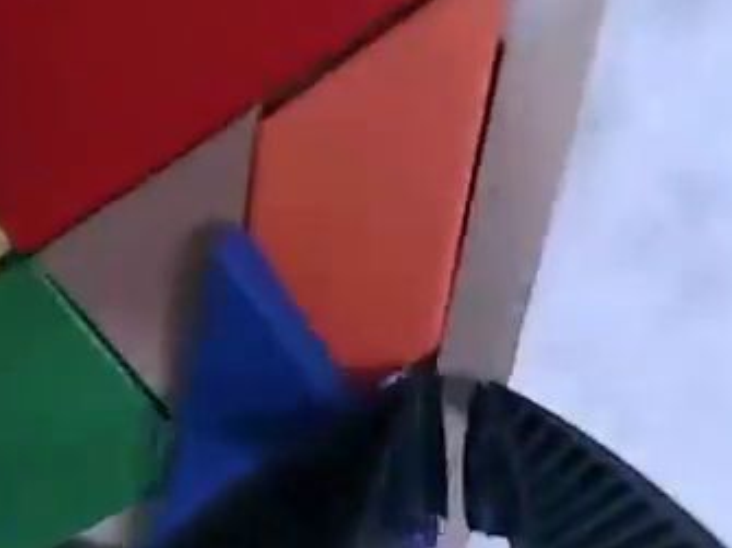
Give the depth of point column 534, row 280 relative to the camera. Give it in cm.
11.8 cm
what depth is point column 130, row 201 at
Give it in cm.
12.1 cm
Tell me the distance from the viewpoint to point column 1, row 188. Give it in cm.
12.2 cm
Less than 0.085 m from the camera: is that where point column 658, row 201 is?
No
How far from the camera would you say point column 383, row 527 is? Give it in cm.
11.0 cm
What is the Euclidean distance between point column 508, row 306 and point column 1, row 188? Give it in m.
0.061 m
